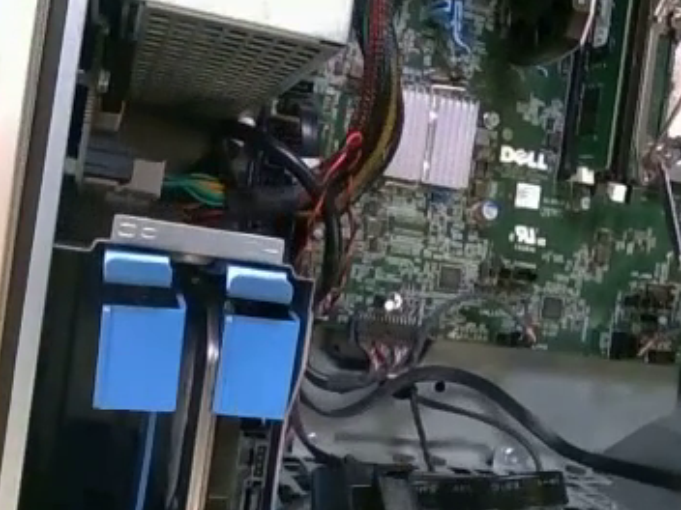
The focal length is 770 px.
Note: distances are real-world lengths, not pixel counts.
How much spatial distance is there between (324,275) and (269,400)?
0.284ft

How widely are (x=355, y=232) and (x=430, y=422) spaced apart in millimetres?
104

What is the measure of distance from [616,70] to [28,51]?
0.27m

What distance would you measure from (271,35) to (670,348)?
0.30 meters

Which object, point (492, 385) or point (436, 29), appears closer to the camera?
point (436, 29)

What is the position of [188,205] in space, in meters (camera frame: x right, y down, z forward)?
(-0.054, -0.017, 0.269)

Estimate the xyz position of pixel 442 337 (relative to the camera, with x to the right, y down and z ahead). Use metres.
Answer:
(0.047, 0.039, 0.364)

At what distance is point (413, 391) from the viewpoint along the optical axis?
35.0 cm

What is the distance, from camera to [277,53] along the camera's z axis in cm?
20.7

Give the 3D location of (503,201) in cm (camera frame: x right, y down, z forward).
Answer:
(7.8, -2.5, 37.3)

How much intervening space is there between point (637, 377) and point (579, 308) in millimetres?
59

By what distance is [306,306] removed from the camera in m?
0.20

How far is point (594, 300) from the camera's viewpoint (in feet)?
1.29

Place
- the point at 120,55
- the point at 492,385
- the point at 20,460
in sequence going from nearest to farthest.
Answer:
1. the point at 20,460
2. the point at 120,55
3. the point at 492,385

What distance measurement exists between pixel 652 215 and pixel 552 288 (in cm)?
7.0

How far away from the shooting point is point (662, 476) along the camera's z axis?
322 mm

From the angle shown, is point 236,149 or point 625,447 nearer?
point 236,149

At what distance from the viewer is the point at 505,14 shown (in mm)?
369

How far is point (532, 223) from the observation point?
0.38 meters

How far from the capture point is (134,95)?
296 mm

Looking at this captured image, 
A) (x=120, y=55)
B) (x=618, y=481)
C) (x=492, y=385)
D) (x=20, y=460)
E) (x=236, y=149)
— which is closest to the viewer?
(x=20, y=460)

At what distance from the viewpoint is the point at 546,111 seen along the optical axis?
379mm

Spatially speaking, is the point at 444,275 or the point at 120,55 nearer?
the point at 120,55
